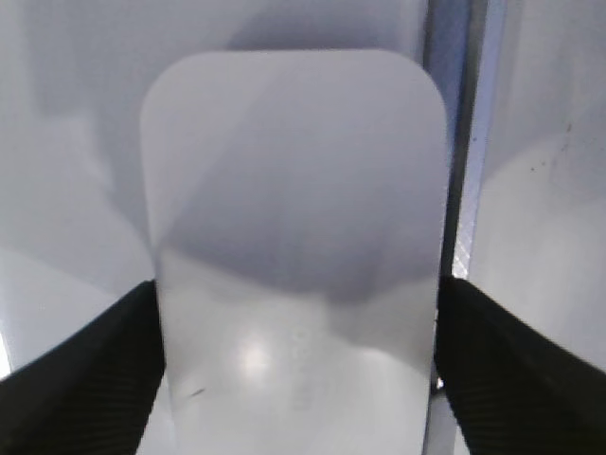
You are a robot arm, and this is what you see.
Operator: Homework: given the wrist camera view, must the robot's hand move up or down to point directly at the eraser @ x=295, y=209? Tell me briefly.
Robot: In the camera picture, the vertical way to aim at the eraser @ x=295, y=209 is up.
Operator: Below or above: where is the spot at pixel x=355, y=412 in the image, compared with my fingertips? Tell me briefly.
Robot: The spot at pixel x=355, y=412 appears below the fingertips in the image.
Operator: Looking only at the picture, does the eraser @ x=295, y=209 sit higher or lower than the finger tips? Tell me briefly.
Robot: The eraser @ x=295, y=209 is higher in the picture.
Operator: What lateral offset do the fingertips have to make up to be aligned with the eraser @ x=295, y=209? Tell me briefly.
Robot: Compared with the fingertips, the eraser @ x=295, y=209 sits off to the side by 1 mm left.
